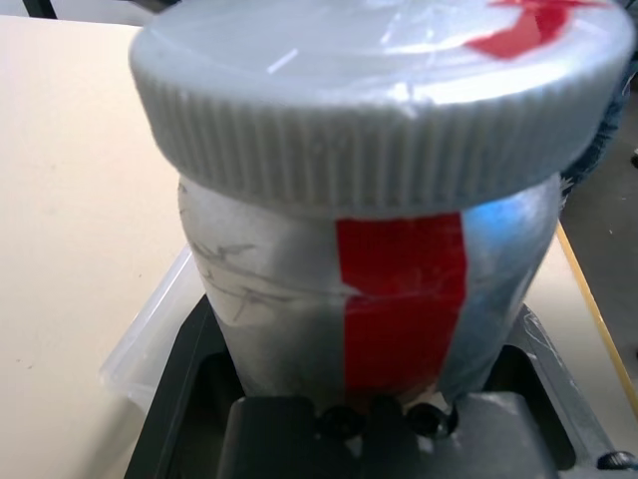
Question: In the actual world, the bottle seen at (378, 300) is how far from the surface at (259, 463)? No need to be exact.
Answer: approx. 1 inch

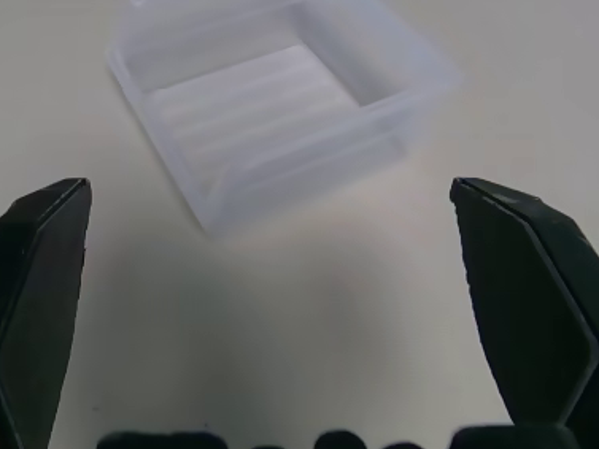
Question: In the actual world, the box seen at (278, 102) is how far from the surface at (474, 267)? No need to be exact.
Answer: approx. 7 inches

